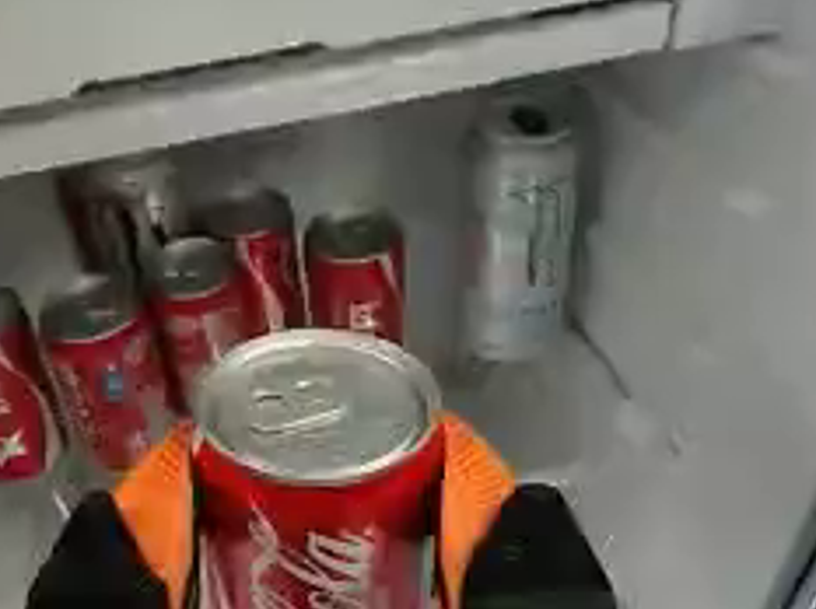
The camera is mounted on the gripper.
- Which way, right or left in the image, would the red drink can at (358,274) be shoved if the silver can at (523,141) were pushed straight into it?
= left
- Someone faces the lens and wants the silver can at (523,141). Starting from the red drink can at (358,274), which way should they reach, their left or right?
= left
